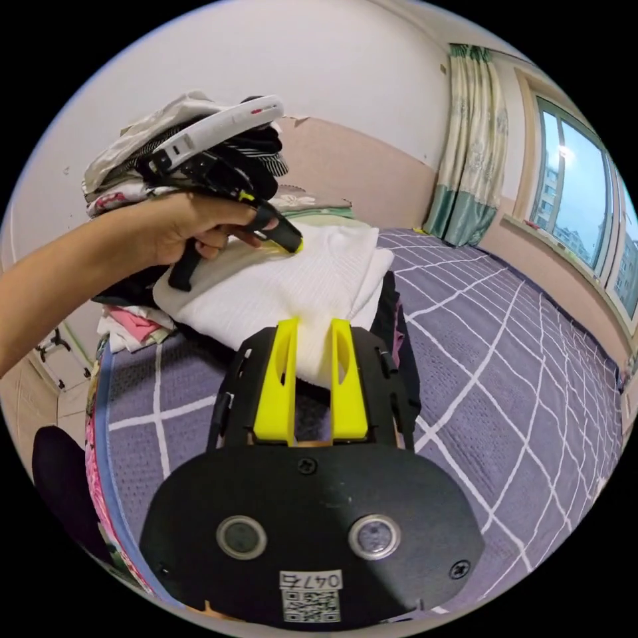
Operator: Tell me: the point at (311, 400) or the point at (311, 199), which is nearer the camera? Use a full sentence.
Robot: Between the point at (311, 400) and the point at (311, 199), the lens is nearest to the point at (311, 400).
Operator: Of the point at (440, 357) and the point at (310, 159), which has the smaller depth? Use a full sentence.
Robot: Weighing the point at (440, 357) against the point at (310, 159) for camera distance, the nearer is the point at (440, 357).
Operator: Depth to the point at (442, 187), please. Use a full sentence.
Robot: The range from the camera to the point at (442, 187) is 1067 mm.
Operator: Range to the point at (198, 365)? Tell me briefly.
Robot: The point at (198, 365) is at a depth of 264 mm.
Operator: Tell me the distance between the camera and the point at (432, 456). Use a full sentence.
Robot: The z-distance from the camera to the point at (432, 456) is 192 mm.
